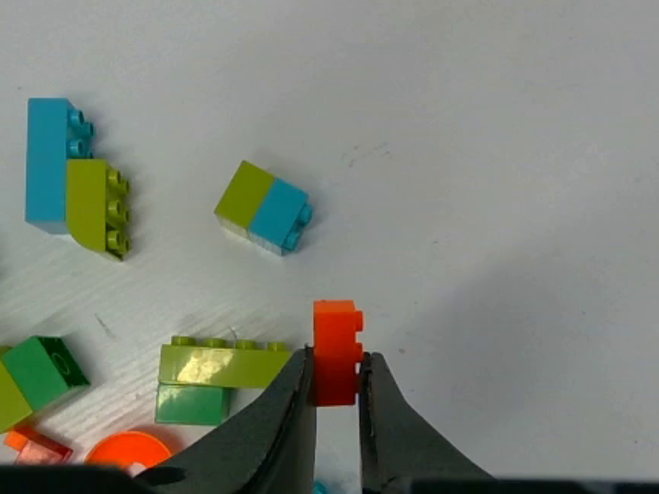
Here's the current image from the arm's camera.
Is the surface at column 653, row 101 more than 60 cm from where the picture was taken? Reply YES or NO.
NO

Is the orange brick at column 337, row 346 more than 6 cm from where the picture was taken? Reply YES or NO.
YES

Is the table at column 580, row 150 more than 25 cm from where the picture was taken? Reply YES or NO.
YES

